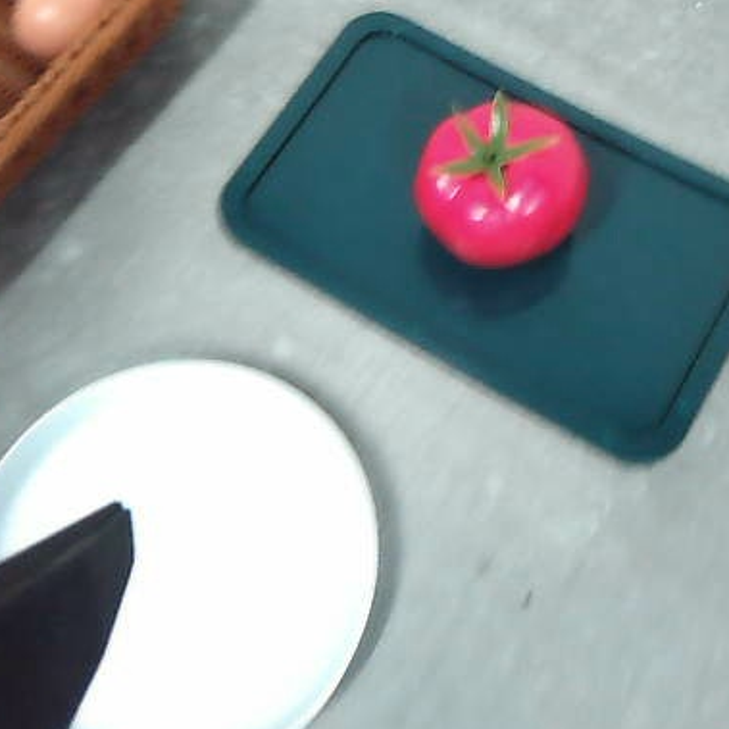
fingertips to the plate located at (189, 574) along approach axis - 22 centimetres
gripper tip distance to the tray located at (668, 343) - 32 centimetres
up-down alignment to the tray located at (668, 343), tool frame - 9 centimetres down
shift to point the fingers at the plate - 12 centimetres left / 18 centimetres down
